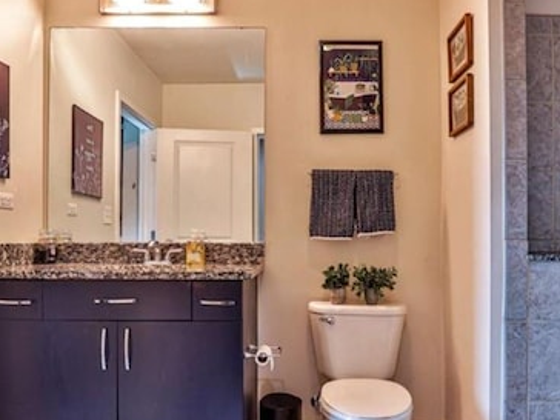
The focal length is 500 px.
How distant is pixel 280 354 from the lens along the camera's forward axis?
2438 mm

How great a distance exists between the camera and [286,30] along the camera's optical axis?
249cm

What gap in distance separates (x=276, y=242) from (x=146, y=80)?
3.41ft

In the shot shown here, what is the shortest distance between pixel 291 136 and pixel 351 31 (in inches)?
23.5

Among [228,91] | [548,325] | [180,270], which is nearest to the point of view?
[548,325]

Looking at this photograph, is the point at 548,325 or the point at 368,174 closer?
the point at 548,325

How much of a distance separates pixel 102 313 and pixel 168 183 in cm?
78

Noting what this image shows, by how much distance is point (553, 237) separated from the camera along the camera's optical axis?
6.79 ft

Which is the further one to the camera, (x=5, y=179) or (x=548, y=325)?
(x=5, y=179)

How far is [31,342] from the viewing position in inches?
78.1

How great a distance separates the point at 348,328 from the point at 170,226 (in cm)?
101

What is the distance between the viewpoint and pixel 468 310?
2015mm

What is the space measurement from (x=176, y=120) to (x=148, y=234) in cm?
58

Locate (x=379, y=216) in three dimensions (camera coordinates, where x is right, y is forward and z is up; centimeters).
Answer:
(48, 238, -3)

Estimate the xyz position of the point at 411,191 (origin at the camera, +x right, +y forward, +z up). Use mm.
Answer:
(651, 2428, 90)

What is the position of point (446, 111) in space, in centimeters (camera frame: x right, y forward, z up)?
(79, 234, 47)

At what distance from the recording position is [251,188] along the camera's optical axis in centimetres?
249

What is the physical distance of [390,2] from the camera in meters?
2.47

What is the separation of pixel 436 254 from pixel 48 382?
5.85 feet

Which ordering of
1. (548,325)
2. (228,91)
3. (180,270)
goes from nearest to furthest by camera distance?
1. (548,325)
2. (180,270)
3. (228,91)

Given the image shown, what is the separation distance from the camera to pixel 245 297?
2.03 metres

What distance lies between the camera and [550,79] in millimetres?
2092
